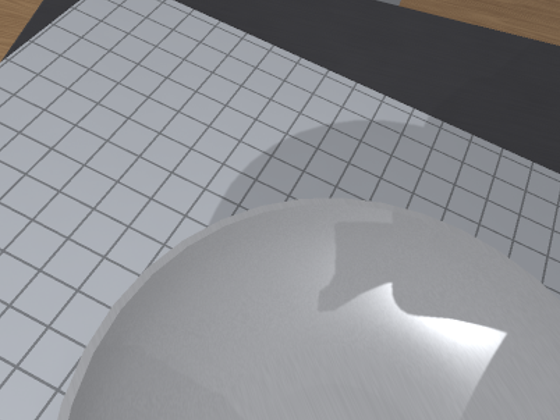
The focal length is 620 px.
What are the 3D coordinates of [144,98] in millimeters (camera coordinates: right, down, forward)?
(-72, -59, 326)

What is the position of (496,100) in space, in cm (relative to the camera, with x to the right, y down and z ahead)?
(13.3, -6.7, 37.6)

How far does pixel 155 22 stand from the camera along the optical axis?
1.185ft

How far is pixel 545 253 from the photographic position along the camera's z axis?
12.25 inches

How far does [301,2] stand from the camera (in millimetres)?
400

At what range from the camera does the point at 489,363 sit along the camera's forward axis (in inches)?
9.81

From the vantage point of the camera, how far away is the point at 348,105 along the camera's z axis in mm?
349

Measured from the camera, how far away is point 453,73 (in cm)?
38.4

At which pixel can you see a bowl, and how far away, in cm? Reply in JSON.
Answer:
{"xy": [347, 377], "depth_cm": 25.2}

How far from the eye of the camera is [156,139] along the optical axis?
311 mm

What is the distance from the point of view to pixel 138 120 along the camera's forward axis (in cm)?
31.6
